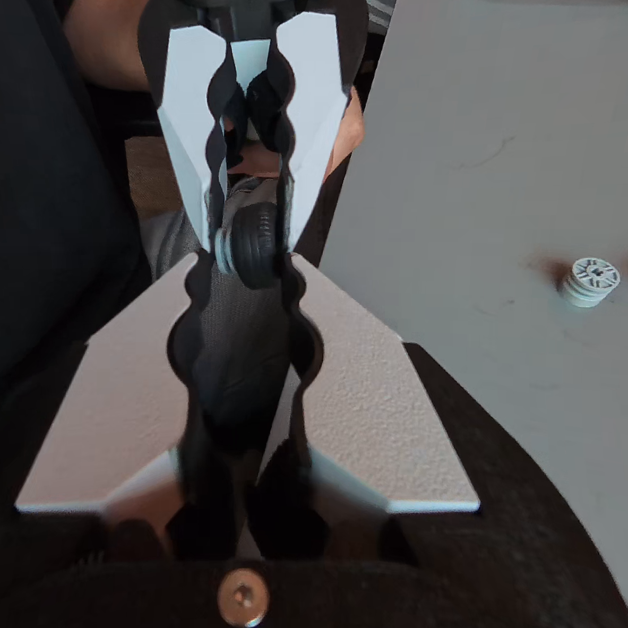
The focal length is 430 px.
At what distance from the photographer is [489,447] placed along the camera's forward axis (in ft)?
0.25

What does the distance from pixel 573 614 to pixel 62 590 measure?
2.40 inches

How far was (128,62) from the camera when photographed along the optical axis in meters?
0.32

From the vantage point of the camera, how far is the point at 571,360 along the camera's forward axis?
0.658 feet

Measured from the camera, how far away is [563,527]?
2.65 inches

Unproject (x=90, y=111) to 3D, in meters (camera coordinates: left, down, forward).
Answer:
(0.169, -0.152, 0.294)

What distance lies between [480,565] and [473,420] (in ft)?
0.09

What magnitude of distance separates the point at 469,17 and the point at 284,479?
0.38m

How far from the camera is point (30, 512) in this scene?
5.8cm

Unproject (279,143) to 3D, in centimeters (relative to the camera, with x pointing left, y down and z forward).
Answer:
(1.5, -6.7, 16.4)

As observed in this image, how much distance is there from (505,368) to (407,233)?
83mm

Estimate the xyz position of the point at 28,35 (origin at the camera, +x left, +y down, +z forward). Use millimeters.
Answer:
(163, -160, 218)

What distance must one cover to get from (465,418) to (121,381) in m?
0.07

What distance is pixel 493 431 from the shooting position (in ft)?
0.26

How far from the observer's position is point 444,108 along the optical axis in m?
0.29

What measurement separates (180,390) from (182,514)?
115 millimetres

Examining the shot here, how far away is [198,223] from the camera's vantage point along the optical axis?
14.8 centimetres

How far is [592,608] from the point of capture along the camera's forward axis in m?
0.06
